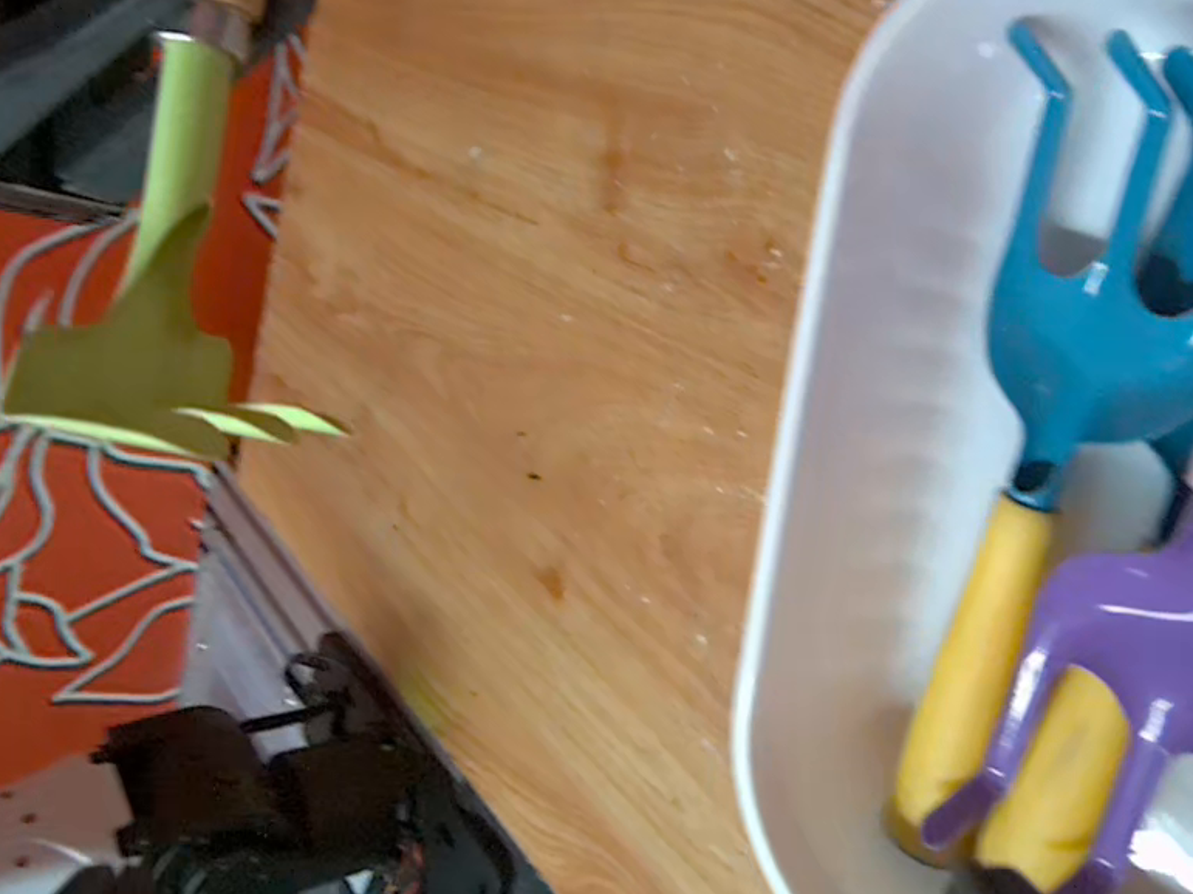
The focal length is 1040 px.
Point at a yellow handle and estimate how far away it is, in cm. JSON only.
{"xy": [975, 661], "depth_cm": 27.8}
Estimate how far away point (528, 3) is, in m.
0.491
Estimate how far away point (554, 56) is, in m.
0.474
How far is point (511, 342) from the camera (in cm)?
49.3
